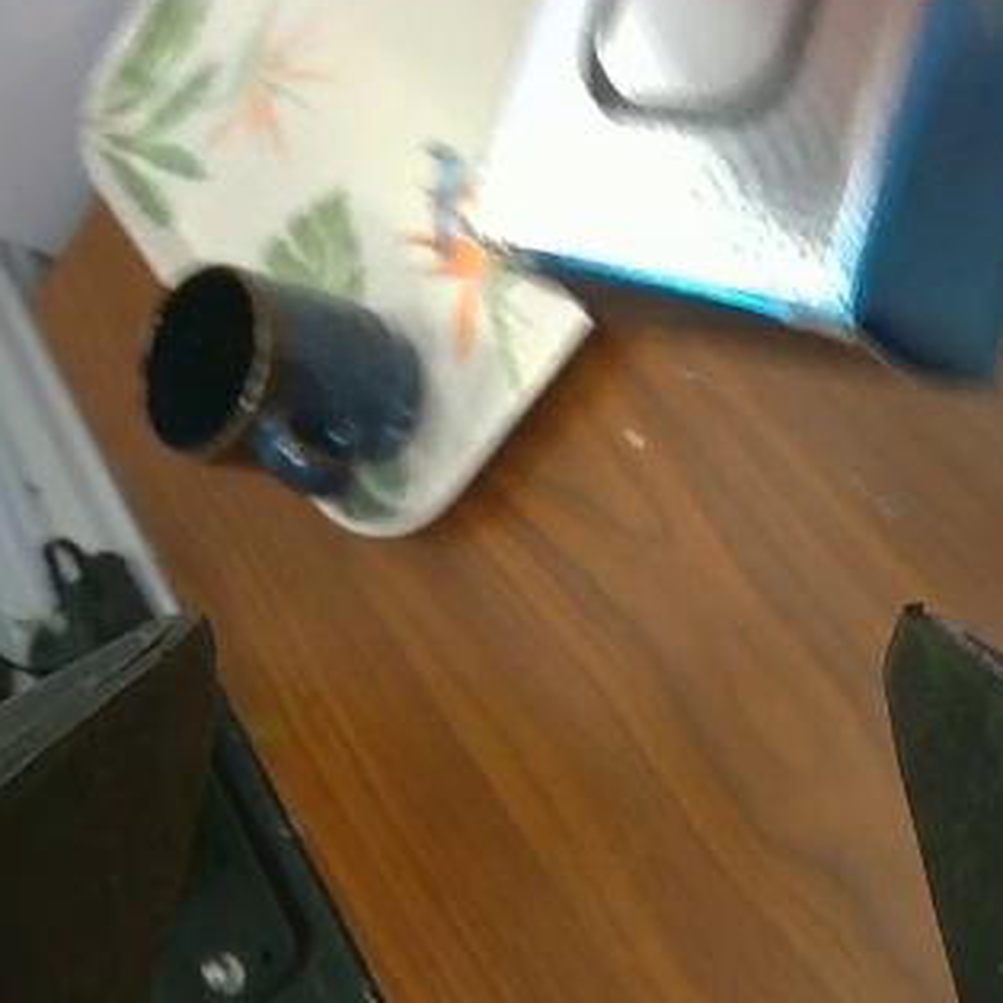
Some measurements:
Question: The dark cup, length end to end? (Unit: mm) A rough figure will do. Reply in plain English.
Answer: 92 millimeters, roughly.

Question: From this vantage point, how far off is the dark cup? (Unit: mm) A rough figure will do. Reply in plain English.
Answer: 385 millimeters from the camera.

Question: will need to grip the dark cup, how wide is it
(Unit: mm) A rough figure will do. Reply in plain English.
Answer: 61 millimeters, roughly.

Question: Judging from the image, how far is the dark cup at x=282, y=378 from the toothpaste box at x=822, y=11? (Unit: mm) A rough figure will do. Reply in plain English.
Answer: Somewhere around 289 millimeters.

